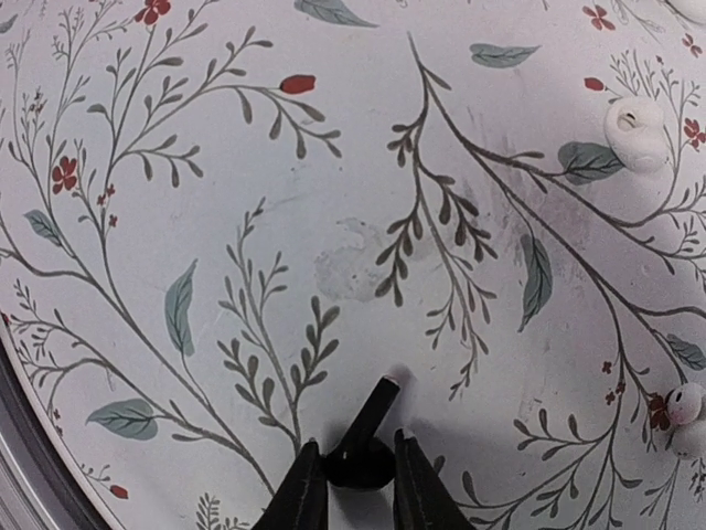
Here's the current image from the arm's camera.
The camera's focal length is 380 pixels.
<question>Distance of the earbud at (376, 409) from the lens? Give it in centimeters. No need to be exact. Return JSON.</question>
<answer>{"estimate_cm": 10}</answer>
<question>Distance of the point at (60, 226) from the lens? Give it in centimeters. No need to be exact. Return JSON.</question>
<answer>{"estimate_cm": 11}</answer>
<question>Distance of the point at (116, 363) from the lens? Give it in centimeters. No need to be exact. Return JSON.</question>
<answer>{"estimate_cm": 11}</answer>
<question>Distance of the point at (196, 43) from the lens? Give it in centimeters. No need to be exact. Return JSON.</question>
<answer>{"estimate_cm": 11}</answer>
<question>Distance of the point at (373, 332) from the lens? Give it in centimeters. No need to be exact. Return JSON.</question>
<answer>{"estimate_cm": 10}</answer>
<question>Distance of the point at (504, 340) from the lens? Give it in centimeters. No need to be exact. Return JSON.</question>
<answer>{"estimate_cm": 10}</answer>
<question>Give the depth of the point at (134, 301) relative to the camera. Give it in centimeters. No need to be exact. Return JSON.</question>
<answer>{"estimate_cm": 11}</answer>
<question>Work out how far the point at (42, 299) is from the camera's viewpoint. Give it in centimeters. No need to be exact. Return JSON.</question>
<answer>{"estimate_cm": 11}</answer>
